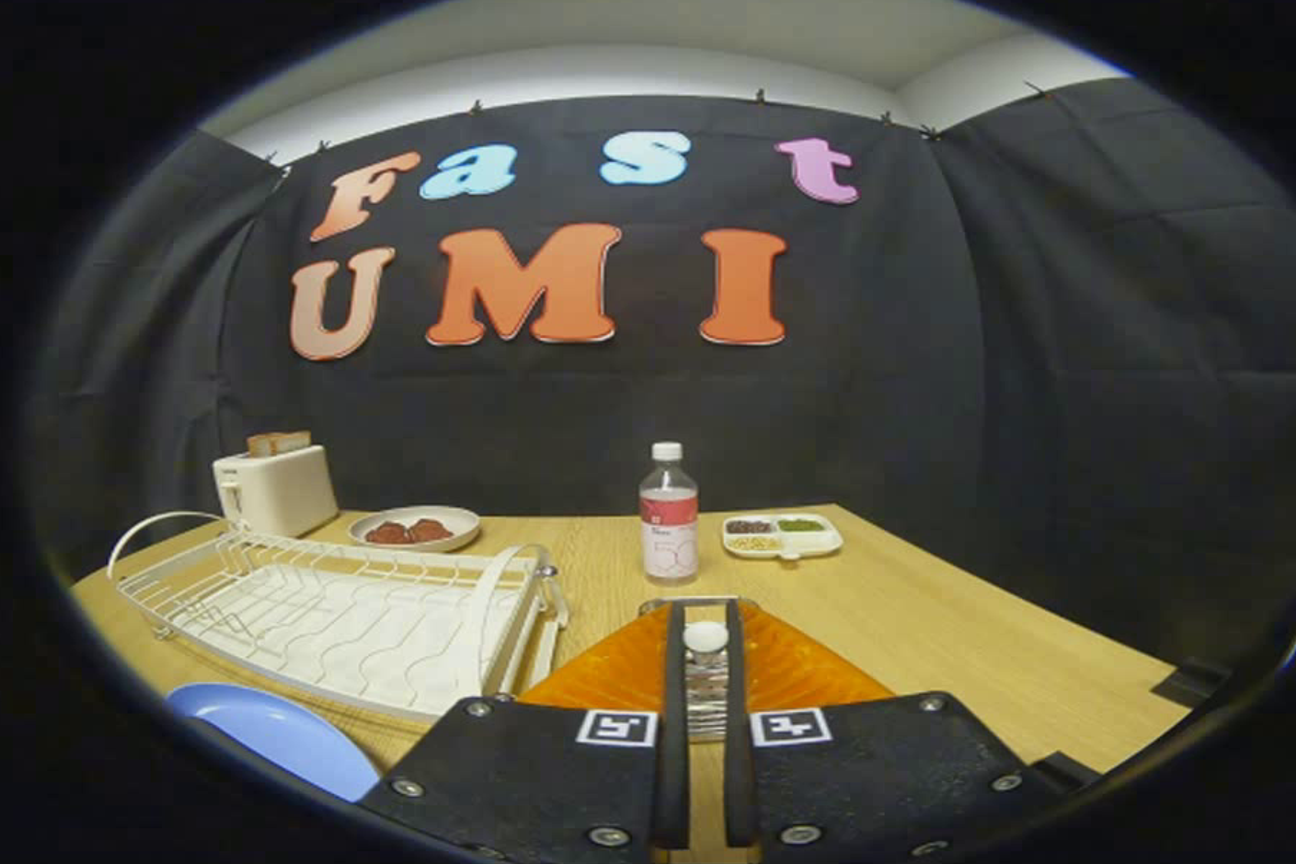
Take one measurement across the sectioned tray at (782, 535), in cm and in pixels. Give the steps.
Real span ≈ 16.4 cm
Opposite edges: (721, 536), (842, 536)
Apparent span = 842 − 721 = 121 px
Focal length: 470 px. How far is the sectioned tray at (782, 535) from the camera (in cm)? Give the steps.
Depth = focal length × real span / apparent span = 470 × 16.4 / 121 = 63.7 cm
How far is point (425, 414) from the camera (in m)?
0.738
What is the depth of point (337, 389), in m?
0.713
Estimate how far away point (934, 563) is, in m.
0.525
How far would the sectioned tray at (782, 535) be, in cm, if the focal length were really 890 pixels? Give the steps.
Depth = focal length × real span / apparent span = 890 × 16.4 / 121 = 120.6 cm
